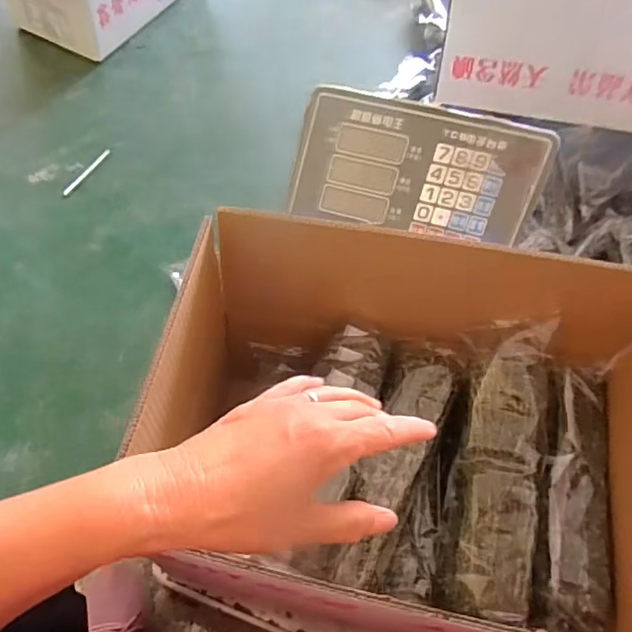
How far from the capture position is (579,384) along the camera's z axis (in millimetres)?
575

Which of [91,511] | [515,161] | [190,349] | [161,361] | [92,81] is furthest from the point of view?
[92,81]

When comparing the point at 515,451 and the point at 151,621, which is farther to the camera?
the point at 151,621

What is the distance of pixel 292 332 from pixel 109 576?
0.40m

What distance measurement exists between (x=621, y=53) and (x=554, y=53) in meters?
0.10

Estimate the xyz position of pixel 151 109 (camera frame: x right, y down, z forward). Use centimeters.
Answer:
(-37.2, -44.4, 121.8)

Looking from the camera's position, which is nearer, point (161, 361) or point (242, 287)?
point (161, 361)

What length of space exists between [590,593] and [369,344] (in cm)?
28.8

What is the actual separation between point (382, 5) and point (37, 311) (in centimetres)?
119.0

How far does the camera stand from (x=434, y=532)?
19.96 inches

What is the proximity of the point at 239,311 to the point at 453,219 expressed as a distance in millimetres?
246

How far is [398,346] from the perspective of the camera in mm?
605

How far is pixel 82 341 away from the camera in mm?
898

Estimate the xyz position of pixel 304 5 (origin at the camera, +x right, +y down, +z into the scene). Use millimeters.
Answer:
(-49, -805, 1570)

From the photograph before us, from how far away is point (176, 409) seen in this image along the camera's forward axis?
461mm

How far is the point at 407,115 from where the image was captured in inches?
23.25

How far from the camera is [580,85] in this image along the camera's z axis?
1.07 metres

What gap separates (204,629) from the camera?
632 mm

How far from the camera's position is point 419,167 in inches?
23.46

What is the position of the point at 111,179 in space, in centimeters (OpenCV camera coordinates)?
(-42.3, -27.1, 109.3)

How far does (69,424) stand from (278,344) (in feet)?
1.39

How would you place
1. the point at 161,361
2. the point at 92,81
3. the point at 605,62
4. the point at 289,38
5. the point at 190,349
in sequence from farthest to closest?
the point at 289,38, the point at 92,81, the point at 605,62, the point at 190,349, the point at 161,361

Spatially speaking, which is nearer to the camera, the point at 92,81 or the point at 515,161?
the point at 515,161
